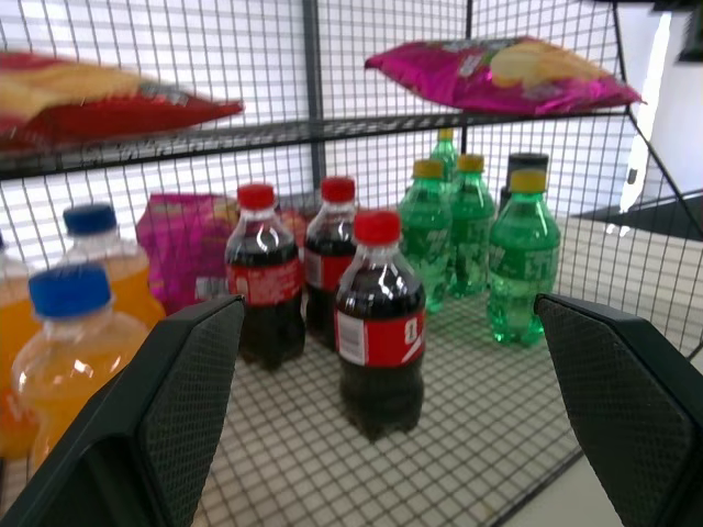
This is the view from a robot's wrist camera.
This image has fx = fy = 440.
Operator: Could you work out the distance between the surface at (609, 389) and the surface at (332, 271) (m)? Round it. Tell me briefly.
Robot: Around 0.31 metres, point to point.
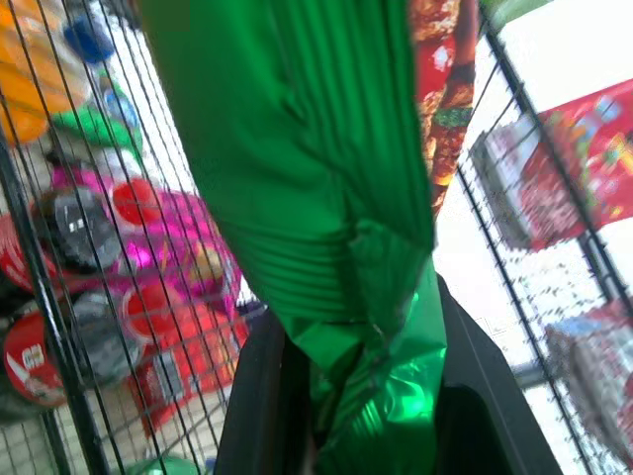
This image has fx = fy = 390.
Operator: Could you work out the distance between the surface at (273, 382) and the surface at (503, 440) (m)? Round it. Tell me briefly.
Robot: Around 0.03 metres, point to point.
